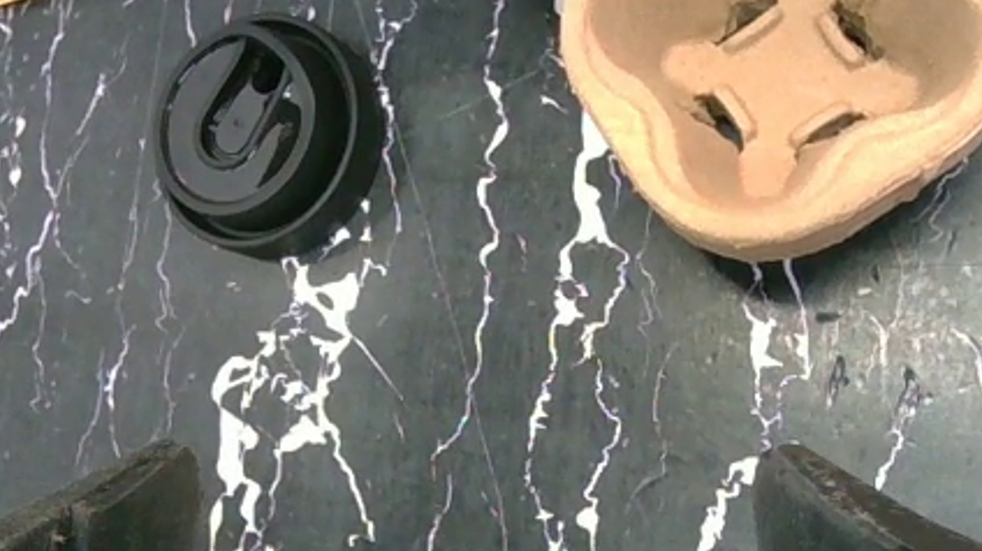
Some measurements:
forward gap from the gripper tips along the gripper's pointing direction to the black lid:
8 inches
